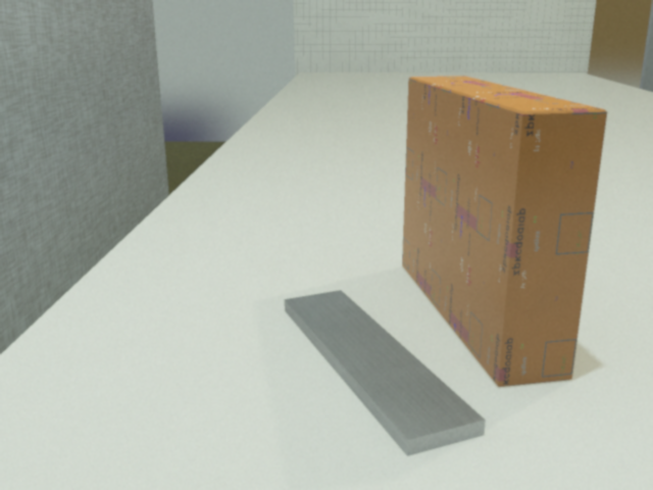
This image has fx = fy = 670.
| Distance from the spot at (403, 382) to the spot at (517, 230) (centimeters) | 7.0 |
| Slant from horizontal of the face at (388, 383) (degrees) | 0 |
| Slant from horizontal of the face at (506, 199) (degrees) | 90 |
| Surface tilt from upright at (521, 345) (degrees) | 0 |
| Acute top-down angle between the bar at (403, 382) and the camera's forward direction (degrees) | 22 |
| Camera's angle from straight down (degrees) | 71 |
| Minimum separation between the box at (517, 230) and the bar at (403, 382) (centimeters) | 2.3 |
